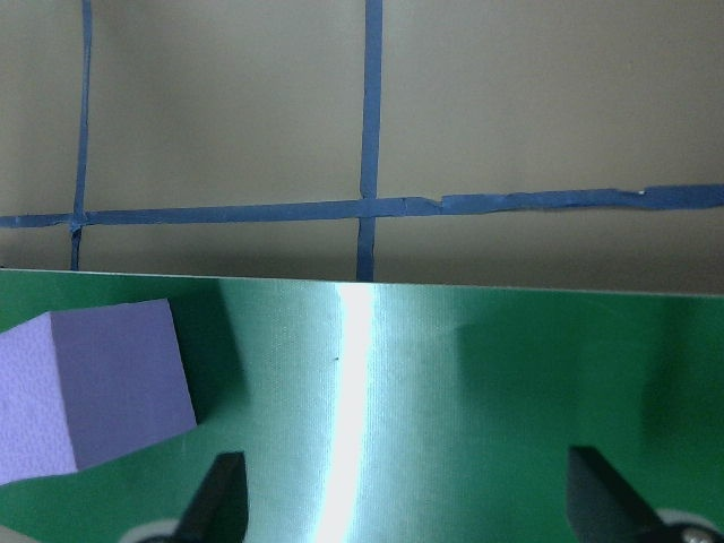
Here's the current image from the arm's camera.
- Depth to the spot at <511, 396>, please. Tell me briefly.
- 17.6 cm or so.
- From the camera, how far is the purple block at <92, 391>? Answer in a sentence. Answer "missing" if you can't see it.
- The purple block at <92, 391> sits about 20.8 cm away.
